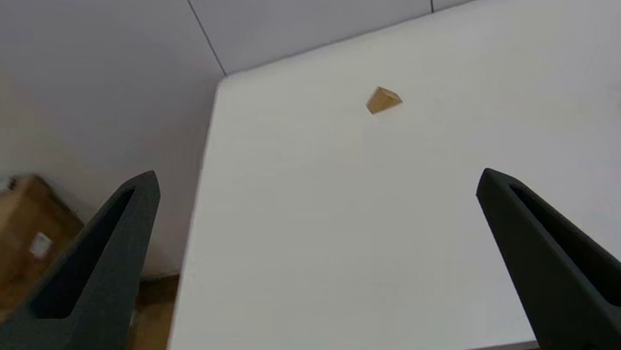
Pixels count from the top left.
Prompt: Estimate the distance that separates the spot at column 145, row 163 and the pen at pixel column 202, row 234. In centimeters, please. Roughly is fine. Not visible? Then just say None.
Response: None

Prompt: Does the camera see the spot at column 147, row 132 at a greater distance than the spot at column 422, row 285? Answer yes or no.
Response: yes

Prompt: Is the spot at column 587, row 167 out past 21 cm from the camera? Answer yes or no.
Response: yes

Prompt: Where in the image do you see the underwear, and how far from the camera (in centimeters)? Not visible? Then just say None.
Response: None

Prompt: What's the distance between the counter at pixel column 327, row 275 and the spot at column 284, row 260? In centimeters, please. Roughly is fine. Not visible? Then just say None.
Response: 6

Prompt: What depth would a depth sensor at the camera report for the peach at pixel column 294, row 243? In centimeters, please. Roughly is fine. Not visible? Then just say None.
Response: None

